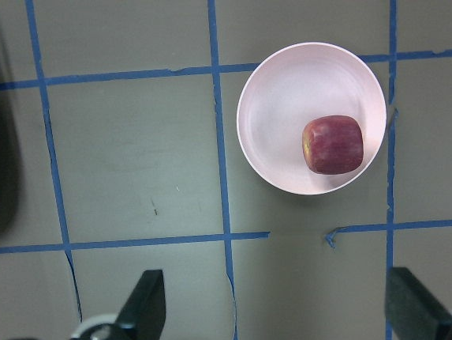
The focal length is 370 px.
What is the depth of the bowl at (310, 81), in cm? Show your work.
Actual size ≈ 19.6 cm
Edge pixels: (311, 42), (311, 194)
Size in the image = 194 - 42 = 152 px
Distance = focal length × actual size / size in the image = 370 × 19.6 / 152 = 47.7 cm
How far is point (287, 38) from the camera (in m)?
0.49
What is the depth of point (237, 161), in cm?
52.1
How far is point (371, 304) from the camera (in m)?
0.56
